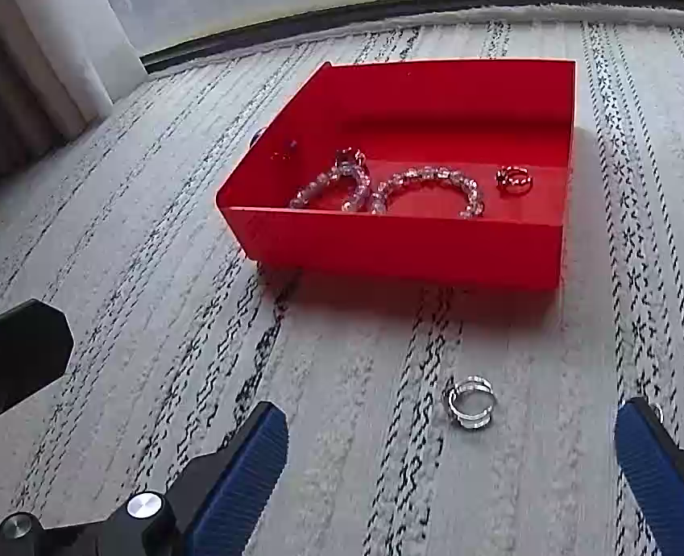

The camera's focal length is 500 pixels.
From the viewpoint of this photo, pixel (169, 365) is 30.1 cm away.
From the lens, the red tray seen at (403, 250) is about 26.2 cm away.
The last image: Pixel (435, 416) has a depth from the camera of 22.7 cm.
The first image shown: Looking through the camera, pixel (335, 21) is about 57.6 cm away.
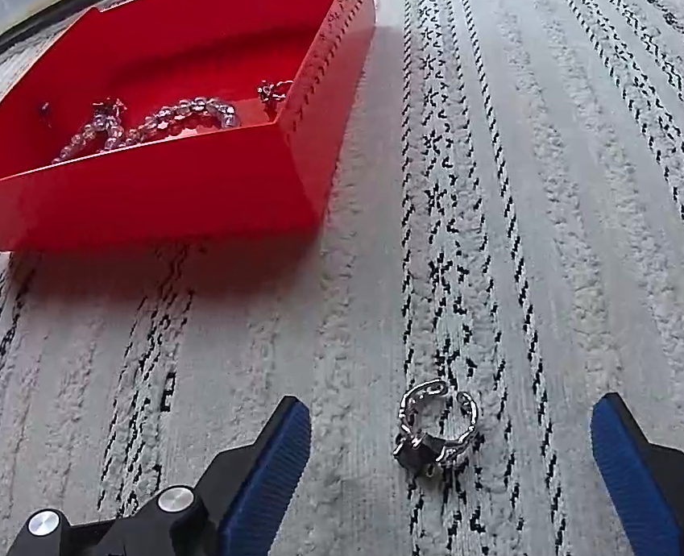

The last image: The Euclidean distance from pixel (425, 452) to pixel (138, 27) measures 32.6 cm.
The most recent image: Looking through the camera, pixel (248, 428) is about 14.8 cm away.
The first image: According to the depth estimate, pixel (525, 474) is 19.3 cm from the camera.
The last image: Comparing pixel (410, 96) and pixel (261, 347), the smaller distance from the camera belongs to pixel (261, 347).
